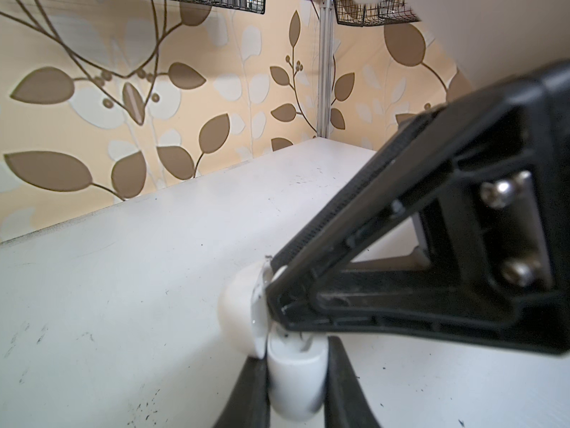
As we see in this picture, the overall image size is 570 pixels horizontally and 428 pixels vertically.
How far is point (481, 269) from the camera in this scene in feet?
0.208

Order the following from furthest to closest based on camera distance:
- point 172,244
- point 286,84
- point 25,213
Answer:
1. point 286,84
2. point 25,213
3. point 172,244

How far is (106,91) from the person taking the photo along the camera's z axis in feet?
1.593

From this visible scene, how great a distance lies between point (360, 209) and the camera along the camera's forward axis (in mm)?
63

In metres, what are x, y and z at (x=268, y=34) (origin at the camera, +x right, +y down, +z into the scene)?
(-0.044, -0.463, 0.662)

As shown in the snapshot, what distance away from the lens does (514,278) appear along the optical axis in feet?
0.192

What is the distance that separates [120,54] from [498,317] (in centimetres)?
64.2

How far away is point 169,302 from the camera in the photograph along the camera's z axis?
1.014 ft

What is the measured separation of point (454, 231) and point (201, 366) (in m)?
0.259

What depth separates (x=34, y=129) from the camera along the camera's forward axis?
0.440 metres

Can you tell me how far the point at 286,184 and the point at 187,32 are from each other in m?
0.378

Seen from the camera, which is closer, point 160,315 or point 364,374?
point 364,374

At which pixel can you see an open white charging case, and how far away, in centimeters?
(295, 387), 7.3 centimeters

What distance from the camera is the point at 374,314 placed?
7.0 cm

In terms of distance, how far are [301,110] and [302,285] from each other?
845 millimetres

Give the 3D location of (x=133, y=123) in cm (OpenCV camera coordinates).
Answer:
(-32.3, -18.1, 53.1)

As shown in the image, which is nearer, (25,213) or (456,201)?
(456,201)

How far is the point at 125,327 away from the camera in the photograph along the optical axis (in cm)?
28.6
